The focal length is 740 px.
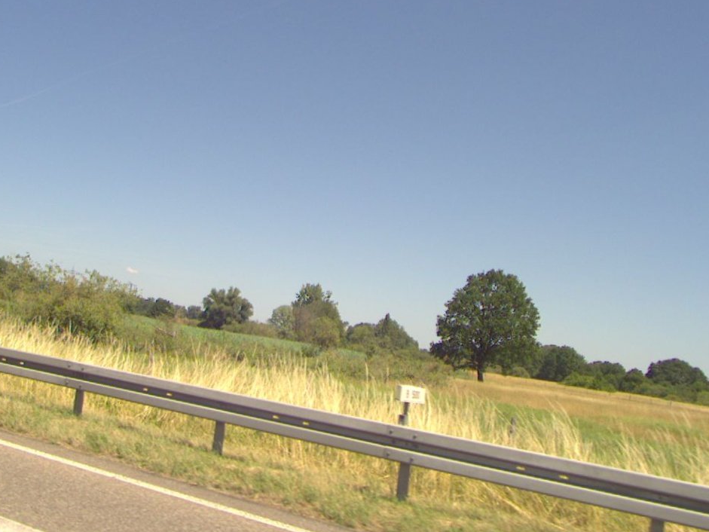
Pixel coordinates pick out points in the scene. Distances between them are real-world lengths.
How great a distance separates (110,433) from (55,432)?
58 cm

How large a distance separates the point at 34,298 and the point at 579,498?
38.9m

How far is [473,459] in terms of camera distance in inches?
251

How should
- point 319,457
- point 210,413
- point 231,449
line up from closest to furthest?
point 210,413 → point 231,449 → point 319,457

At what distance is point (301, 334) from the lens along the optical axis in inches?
2878

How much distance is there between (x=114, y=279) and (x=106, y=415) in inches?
1500

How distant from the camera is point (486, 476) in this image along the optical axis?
622 centimetres

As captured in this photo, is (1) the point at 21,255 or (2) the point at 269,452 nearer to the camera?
(2) the point at 269,452

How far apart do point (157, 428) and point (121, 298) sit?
37336 millimetres

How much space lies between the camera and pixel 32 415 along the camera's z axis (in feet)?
26.1

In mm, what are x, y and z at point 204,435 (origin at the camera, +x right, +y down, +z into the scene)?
(-1882, 2056, 9068)

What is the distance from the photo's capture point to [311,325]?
73218 mm

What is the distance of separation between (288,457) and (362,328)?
223 feet

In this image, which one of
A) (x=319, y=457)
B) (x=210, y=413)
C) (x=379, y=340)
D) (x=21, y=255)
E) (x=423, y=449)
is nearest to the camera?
(x=423, y=449)

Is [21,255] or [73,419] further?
[21,255]

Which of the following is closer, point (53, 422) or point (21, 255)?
point (53, 422)

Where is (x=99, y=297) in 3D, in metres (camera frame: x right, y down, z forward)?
(-14.56, 1.71, 40.94)

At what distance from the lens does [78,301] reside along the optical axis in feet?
126

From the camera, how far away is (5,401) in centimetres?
837

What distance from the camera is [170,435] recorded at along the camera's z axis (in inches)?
317

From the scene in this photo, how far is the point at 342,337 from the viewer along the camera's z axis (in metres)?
73.0

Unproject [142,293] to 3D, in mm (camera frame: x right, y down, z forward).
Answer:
(-13168, 1650, 44833)

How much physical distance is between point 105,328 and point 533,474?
37.8m
